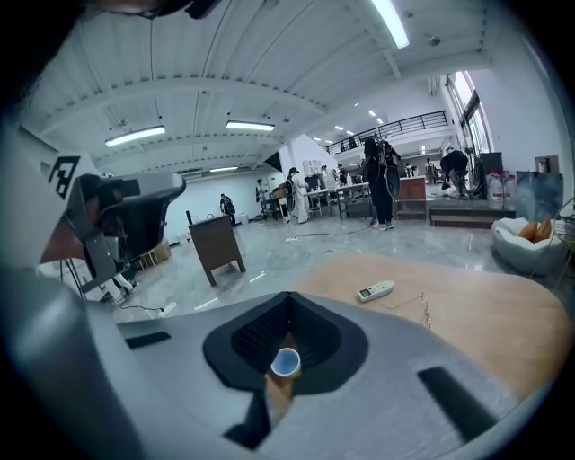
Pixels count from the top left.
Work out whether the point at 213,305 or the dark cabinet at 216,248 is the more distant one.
The dark cabinet at 216,248
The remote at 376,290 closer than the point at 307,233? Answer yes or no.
Yes
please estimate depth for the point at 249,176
5.9 metres
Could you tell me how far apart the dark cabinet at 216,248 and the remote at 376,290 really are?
1.5 metres
